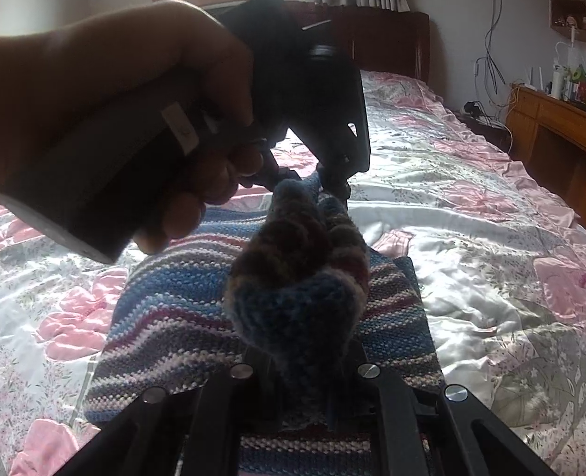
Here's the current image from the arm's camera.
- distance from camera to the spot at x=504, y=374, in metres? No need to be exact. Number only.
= 0.17
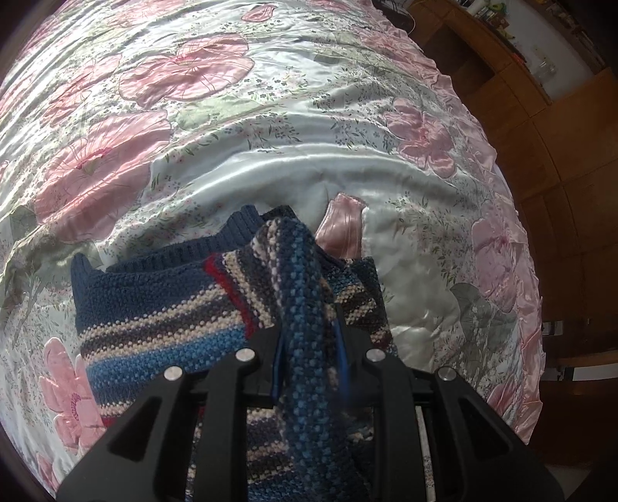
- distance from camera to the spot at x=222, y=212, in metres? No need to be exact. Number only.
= 0.21
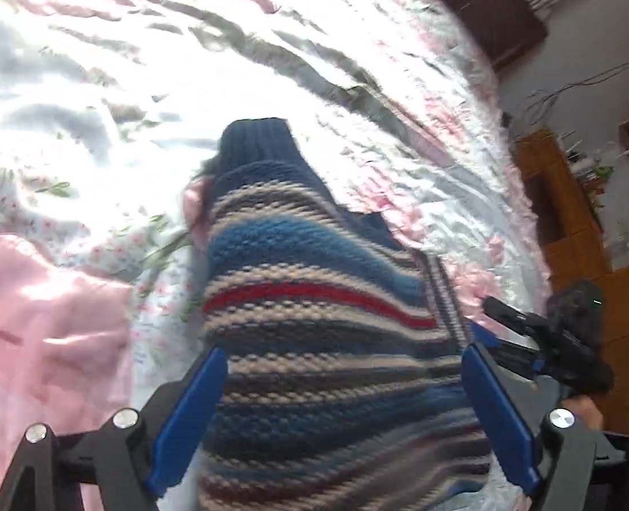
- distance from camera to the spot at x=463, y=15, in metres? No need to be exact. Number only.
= 1.35
